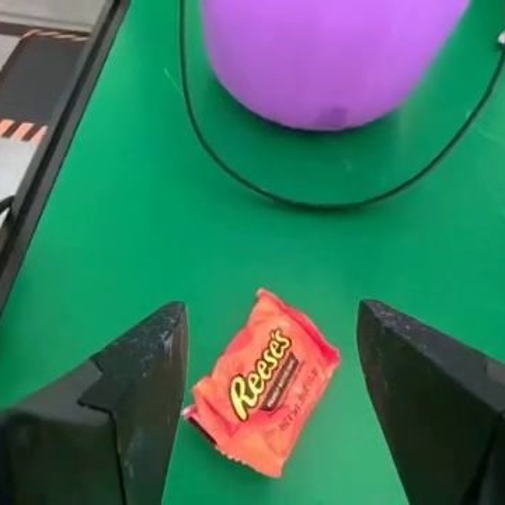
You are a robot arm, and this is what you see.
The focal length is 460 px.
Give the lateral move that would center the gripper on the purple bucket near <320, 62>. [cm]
right: 3.8 cm
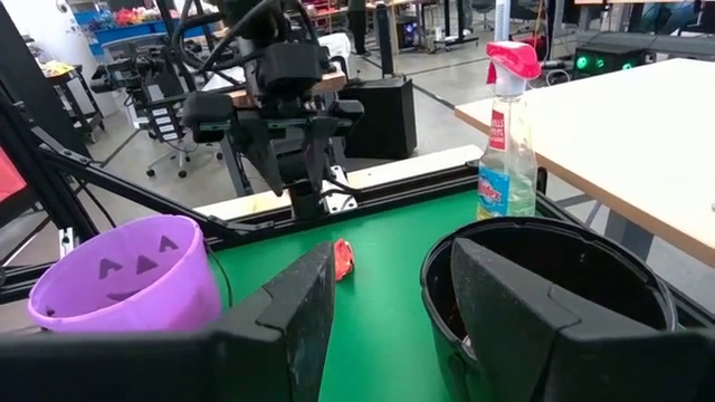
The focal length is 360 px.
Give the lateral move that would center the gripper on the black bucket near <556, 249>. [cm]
right: 18.3 cm
